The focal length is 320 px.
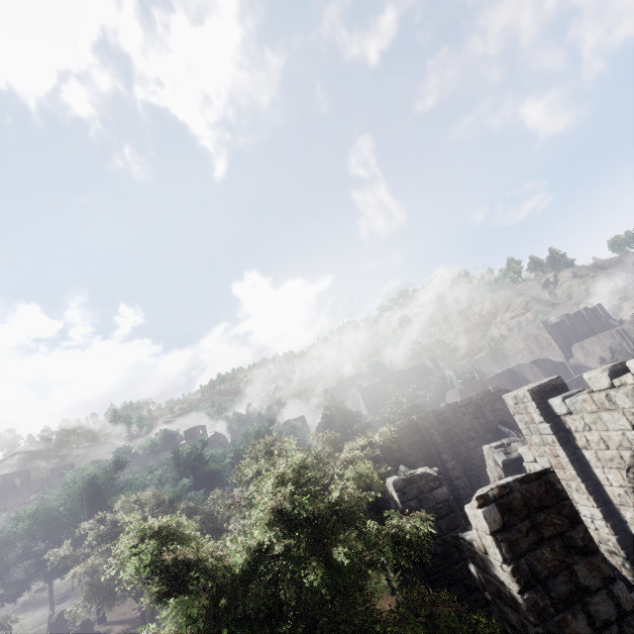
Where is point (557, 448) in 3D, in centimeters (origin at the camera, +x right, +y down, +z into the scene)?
(699, 382, 922)

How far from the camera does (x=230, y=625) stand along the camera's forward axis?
498 cm

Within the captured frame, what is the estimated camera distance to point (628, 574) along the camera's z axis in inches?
323

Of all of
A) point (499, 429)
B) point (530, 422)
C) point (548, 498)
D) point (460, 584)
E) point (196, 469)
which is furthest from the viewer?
point (196, 469)

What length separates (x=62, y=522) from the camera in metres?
29.2

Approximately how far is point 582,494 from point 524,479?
6.84m

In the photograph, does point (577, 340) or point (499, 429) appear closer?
point (499, 429)

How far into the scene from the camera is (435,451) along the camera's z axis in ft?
60.0

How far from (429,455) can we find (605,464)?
11.0 meters

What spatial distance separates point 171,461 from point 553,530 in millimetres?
44072

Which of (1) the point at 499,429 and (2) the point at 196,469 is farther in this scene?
(2) the point at 196,469

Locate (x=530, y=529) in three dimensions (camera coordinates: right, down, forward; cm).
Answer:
(285, 284, 423)

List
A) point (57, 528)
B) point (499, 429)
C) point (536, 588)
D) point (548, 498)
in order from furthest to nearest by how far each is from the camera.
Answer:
point (57, 528) → point (499, 429) → point (548, 498) → point (536, 588)

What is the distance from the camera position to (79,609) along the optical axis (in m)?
17.5

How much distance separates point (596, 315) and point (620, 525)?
6214 cm

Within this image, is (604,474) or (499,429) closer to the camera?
(604,474)

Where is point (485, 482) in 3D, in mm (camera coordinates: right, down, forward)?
(9607, 9438, 18031)

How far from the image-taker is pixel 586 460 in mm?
8789

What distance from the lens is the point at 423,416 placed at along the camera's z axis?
1900 centimetres

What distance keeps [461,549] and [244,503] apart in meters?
7.09

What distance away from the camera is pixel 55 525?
28.9 metres

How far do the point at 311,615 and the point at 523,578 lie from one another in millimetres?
4404

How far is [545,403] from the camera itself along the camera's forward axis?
9.52m
